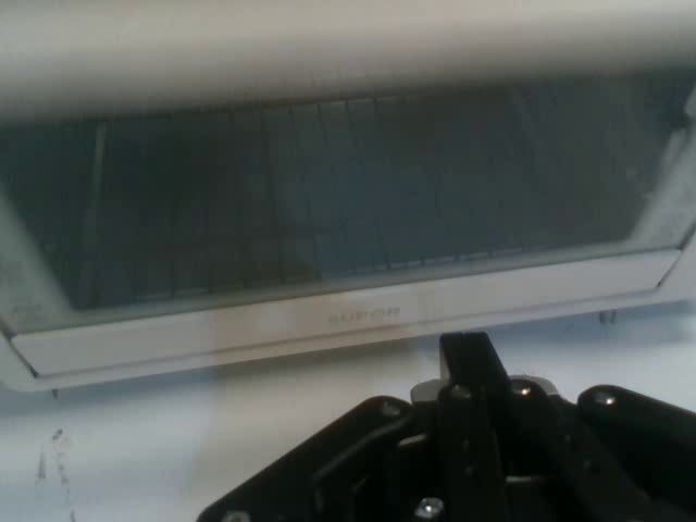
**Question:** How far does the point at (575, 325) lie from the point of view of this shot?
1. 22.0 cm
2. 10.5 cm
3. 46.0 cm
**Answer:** 3

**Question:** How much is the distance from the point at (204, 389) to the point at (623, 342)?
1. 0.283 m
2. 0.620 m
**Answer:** 1

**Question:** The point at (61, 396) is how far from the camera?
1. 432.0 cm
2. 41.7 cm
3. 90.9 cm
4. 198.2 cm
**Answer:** 2

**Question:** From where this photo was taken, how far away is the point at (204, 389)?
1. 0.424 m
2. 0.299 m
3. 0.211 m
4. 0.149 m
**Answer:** 1

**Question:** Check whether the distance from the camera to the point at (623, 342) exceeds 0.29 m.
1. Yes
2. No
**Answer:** 1

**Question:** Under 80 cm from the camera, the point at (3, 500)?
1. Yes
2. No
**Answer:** 1

